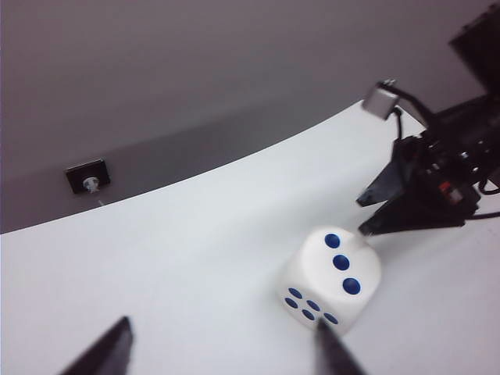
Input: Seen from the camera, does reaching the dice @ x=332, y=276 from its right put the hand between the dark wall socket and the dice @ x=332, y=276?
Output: no
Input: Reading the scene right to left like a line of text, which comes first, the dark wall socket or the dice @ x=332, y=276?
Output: the dice
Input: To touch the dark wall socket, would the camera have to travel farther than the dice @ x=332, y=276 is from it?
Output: yes
